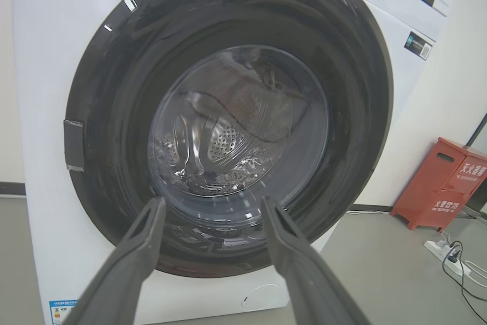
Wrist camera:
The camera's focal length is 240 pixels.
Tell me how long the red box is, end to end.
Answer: Approx. 438 millimeters
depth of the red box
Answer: Approx. 1058 millimeters
